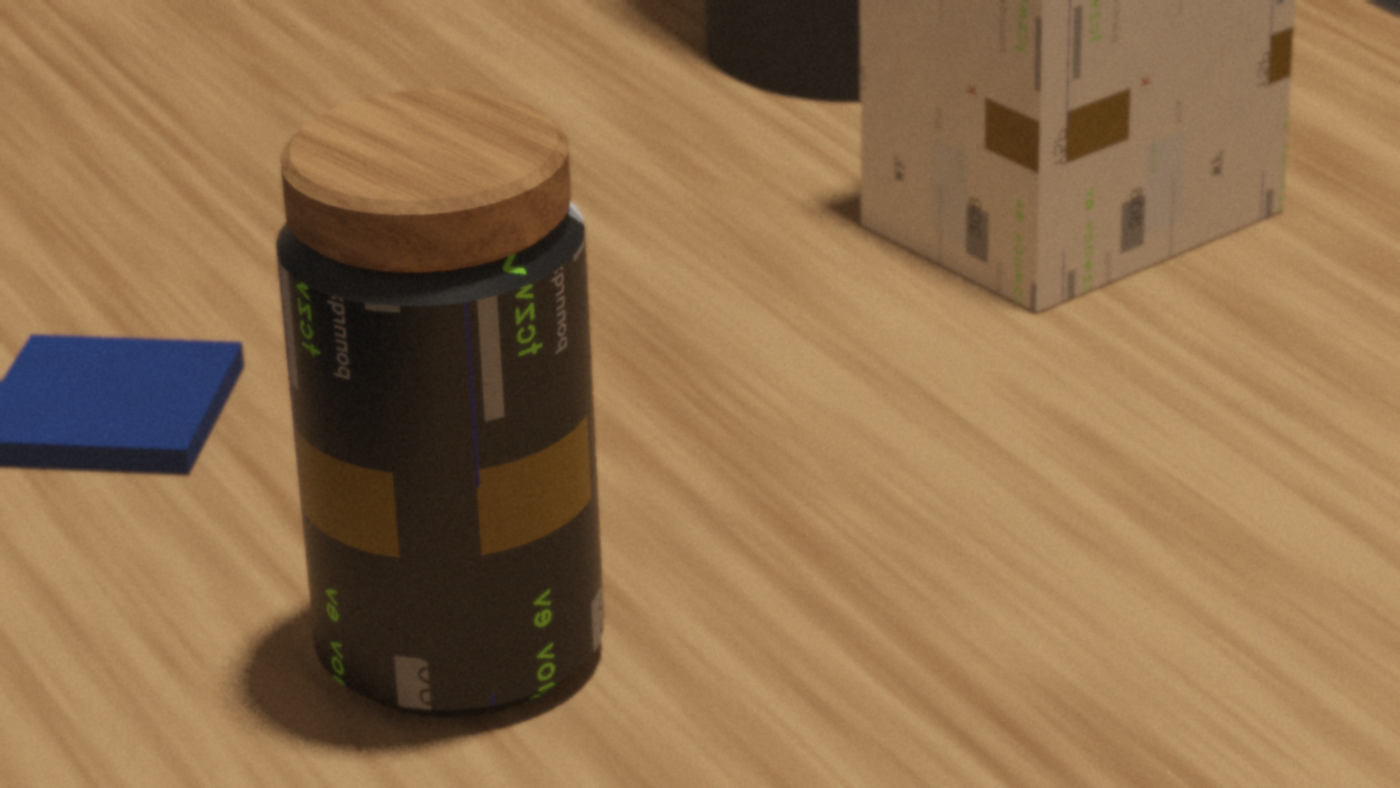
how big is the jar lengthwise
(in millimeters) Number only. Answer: 126
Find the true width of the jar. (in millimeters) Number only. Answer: 60
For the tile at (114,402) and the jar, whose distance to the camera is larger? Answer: tile
